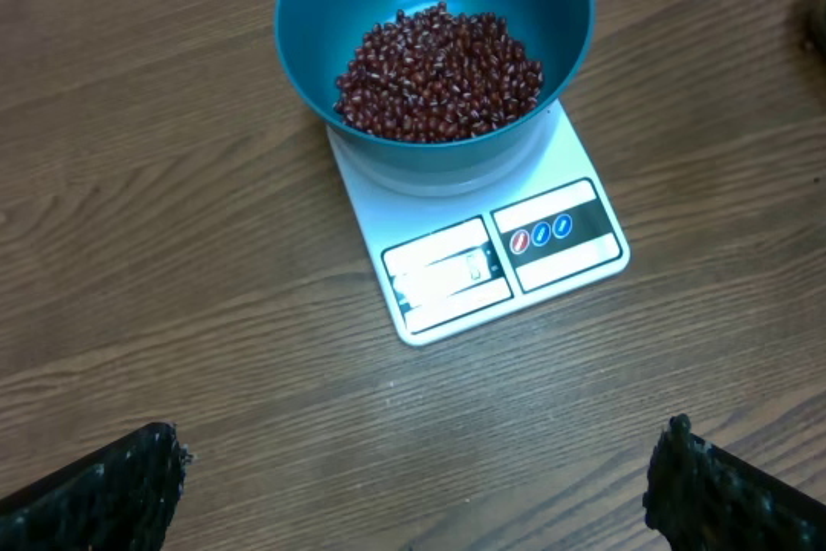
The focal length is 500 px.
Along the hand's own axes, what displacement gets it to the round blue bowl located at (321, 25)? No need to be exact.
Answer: Left by 6 centimetres, up by 8 centimetres, forward by 26 centimetres
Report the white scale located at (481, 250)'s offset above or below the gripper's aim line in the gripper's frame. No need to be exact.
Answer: Down by 5 centimetres
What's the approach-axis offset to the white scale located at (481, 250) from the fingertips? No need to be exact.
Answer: 21 centimetres
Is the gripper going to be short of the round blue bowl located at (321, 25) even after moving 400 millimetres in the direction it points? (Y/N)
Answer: N
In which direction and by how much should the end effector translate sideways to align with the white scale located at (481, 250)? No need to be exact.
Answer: Right by 4 centimetres
